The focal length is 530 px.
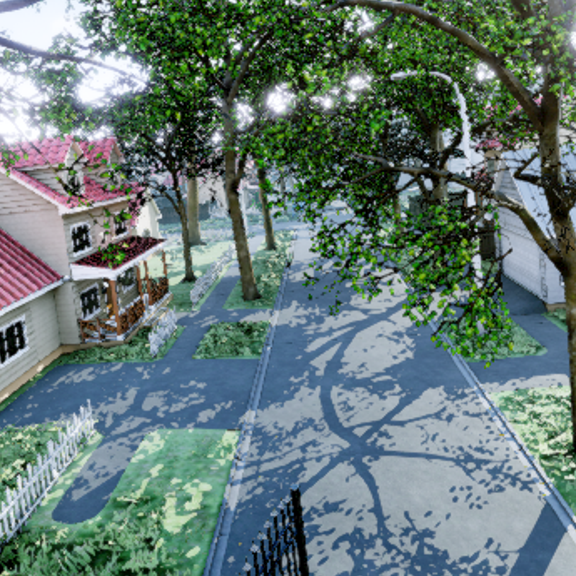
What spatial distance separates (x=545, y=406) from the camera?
15958mm

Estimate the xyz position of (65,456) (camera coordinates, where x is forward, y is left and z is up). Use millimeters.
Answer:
(15251, 6216, -4545)

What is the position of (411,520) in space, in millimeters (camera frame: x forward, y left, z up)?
(12136, -2431, -4590)

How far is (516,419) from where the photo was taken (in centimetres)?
1562

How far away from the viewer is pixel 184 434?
16055 mm

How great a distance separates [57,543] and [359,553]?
6353mm

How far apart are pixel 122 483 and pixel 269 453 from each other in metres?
3.79

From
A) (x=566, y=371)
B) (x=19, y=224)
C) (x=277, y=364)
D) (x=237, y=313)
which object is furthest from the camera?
(x=237, y=313)

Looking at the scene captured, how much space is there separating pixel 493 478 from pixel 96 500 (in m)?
9.20

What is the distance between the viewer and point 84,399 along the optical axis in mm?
18597

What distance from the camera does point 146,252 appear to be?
1044 inches

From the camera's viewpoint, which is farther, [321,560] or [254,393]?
[254,393]

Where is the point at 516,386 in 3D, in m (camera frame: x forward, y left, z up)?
(17.36, -6.72, -2.75)

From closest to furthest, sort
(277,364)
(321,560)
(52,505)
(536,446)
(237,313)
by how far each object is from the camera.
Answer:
(321,560)
(52,505)
(536,446)
(277,364)
(237,313)

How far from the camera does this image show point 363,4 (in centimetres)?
985

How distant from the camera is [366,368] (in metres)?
19.7

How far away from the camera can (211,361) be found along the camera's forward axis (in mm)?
21347

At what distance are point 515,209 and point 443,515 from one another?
6701 millimetres

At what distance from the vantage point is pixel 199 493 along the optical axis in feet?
44.2

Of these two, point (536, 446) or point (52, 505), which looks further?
point (536, 446)

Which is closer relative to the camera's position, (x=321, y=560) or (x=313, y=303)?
(x=321, y=560)

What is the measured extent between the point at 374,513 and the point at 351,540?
0.94 meters

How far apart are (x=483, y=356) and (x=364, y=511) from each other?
4.71 meters
